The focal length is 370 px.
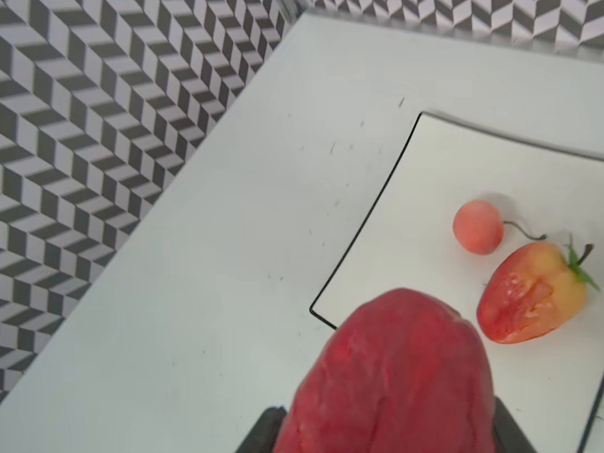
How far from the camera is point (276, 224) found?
0.41 metres

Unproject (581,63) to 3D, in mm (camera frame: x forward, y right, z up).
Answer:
(344, 293, 161)

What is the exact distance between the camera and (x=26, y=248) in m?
0.50

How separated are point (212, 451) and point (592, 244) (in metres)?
0.35

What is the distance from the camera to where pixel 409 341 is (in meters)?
0.09

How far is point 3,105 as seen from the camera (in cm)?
43.8

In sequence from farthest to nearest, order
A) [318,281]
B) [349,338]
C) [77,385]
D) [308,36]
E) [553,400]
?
[308,36] > [77,385] > [318,281] > [553,400] > [349,338]

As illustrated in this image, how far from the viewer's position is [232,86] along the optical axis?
61.7 centimetres

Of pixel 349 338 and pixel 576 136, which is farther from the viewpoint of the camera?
pixel 576 136

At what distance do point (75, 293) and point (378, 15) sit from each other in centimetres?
54.1

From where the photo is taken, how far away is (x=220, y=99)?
24.19 inches

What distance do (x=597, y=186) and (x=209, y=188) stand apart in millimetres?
416

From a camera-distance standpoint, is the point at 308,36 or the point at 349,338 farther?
the point at 308,36

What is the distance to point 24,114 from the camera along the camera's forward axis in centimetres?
45.4

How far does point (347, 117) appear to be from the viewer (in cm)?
44.4

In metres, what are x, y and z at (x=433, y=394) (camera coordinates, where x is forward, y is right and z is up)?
(0.076, 0.028, -0.033)

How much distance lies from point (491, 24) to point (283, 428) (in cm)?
44.5

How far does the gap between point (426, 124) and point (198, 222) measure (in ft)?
0.94

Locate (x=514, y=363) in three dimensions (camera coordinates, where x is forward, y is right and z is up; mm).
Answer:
(259, 158, -95)

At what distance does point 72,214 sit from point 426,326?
21.34 inches

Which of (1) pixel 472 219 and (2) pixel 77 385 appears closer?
(1) pixel 472 219

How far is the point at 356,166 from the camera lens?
403mm

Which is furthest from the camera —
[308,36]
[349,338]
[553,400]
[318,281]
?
[308,36]
